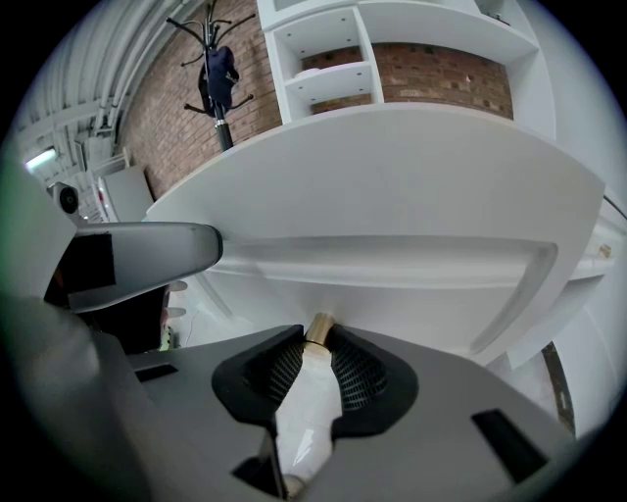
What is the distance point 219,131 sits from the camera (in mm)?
411

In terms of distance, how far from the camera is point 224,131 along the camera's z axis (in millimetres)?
418

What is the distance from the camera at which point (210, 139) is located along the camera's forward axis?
0.752 metres

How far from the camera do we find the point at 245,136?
0.706m
